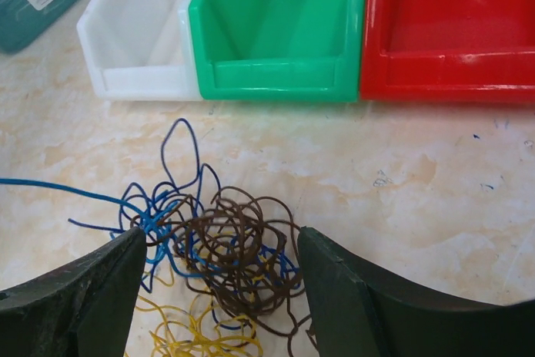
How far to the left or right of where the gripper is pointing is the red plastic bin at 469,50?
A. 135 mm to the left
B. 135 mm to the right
B. 135 mm to the right
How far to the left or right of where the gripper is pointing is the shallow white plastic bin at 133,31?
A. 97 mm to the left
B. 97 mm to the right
A. 97 mm to the left
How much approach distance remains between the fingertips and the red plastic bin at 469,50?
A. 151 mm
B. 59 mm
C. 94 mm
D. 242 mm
C. 94 mm
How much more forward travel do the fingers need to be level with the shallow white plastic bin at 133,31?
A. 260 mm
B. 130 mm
A. 260 mm
